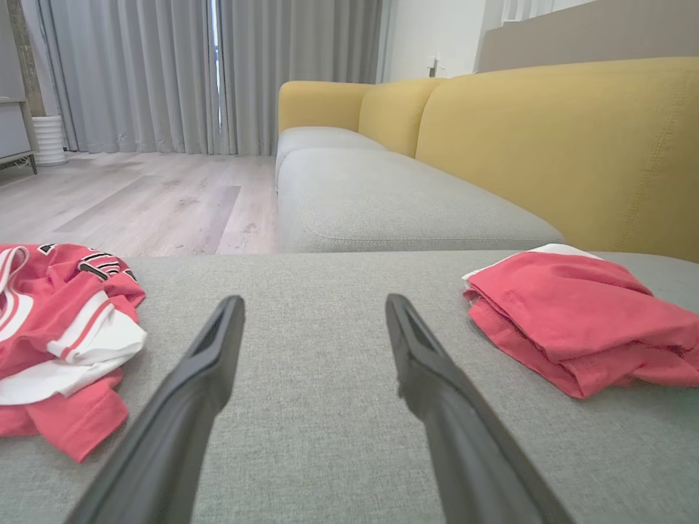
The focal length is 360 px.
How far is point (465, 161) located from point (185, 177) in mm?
1972

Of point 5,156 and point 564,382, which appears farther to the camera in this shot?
point 5,156

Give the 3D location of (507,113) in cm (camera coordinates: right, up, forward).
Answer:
(43.9, 41.3, 104.9)

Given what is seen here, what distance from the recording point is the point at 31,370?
18.8 cm

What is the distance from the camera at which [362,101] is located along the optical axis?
2.681 metres

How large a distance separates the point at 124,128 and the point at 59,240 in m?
2.416

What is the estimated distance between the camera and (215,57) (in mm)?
3166

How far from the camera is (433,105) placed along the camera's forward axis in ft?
5.030

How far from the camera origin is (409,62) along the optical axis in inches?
104.18

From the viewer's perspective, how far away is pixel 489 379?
0.257m

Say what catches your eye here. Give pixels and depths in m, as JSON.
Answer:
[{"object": "yellow backrest", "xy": [574, 146], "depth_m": 0.816}]

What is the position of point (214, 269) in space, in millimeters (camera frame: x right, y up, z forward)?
(-152, -8, 388)

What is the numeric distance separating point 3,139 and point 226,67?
1.904 meters

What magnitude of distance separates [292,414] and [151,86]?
12.501 ft

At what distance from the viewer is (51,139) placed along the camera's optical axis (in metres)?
2.484

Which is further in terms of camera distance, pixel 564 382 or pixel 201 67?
pixel 201 67

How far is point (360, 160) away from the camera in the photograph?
47.97 inches

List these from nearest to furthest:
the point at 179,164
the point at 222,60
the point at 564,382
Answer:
the point at 564,382, the point at 179,164, the point at 222,60
